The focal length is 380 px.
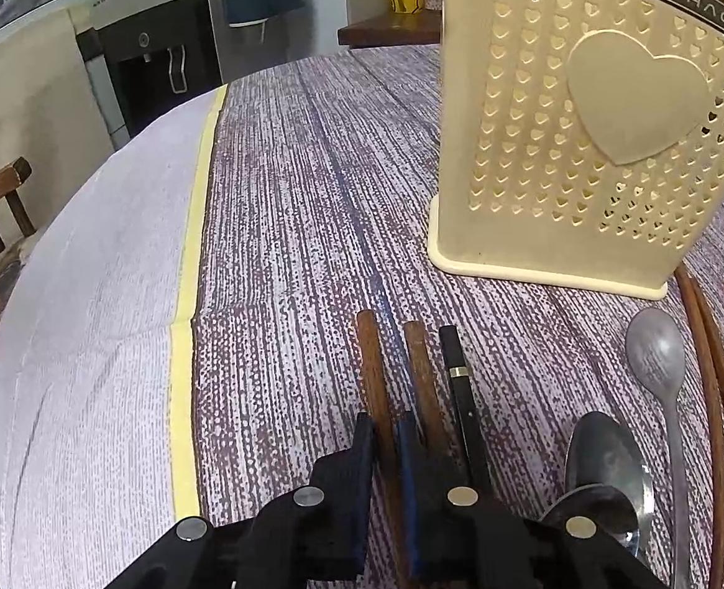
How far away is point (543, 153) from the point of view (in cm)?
11.7

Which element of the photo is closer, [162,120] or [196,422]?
[196,422]

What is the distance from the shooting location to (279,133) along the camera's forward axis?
0.278 meters

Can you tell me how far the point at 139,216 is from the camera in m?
0.222

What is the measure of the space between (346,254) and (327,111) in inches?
7.01

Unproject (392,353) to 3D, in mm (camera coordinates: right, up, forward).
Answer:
(12, -23, 146)

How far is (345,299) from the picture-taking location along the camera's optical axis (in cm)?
16.3

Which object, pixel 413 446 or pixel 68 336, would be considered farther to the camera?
pixel 68 336

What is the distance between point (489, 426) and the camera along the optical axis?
12.3 cm

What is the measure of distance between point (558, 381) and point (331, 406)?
0.087 meters

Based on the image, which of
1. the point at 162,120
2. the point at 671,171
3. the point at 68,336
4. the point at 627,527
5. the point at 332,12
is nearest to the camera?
the point at 627,527

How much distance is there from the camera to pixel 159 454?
0.121 m

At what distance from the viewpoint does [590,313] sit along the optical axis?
5.95 inches

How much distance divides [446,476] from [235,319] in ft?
0.369

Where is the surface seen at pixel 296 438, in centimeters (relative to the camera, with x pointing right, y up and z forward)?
(-2.3, -4.9, 12.5)

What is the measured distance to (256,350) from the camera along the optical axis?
0.492 feet

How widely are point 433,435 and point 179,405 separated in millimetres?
98

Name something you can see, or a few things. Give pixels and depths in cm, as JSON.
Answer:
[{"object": "black chopstick", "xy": [457, 369], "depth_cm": 13.3}, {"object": "cream perforated utensil holder", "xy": [601, 158], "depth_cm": 11.1}, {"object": "grey plastic spoon", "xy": [655, 351], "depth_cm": 12.1}]
